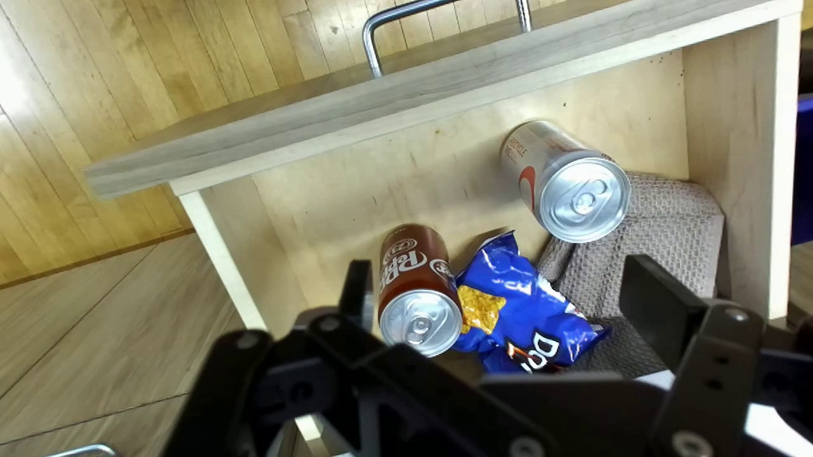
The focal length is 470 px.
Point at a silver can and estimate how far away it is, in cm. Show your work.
Location: (566, 180)
Endpoints: (539, 223), (584, 145)
Span in the image = √((584 − 539)² + (223 − 145)²) = 90 px
Physical span ≈ 5.3 cm
Depth = focal length × physical span / span in the image = 470 × 5.3 / 90 = 27.7 cm
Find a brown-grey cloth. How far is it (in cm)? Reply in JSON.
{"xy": [667, 235], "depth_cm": 35.1}
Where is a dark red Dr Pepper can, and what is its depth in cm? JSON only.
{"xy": [412, 272], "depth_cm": 30.9}
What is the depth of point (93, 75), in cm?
100.0
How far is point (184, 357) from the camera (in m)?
0.572
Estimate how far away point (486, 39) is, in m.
0.266
